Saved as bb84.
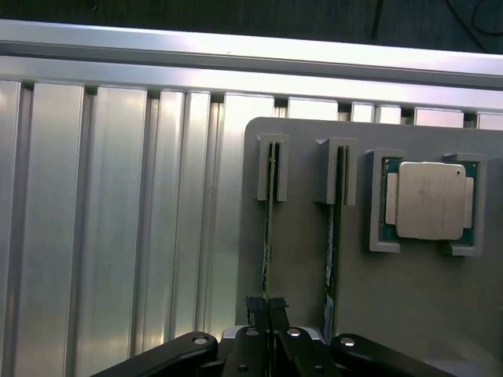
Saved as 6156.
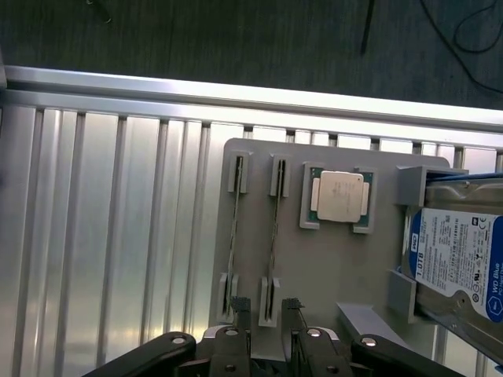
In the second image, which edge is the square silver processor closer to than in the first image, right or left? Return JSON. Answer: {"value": "left"}
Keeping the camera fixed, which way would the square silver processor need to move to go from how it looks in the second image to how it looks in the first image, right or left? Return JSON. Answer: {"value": "right"}
